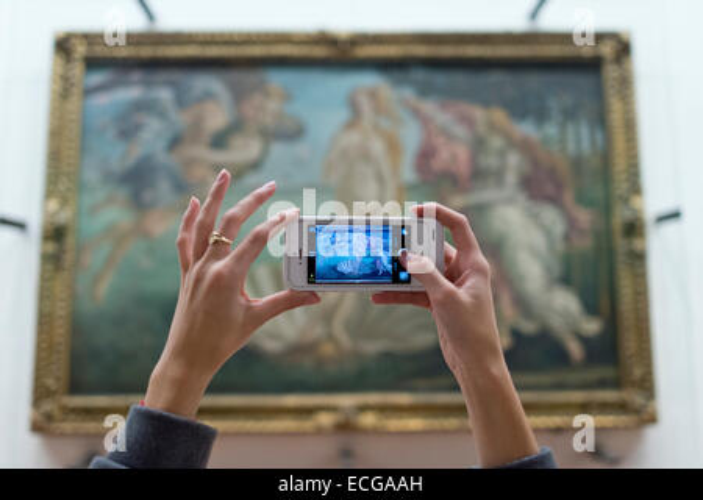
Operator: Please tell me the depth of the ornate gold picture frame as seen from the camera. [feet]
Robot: 12.0 ft
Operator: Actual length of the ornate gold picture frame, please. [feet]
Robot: 10.0 ft
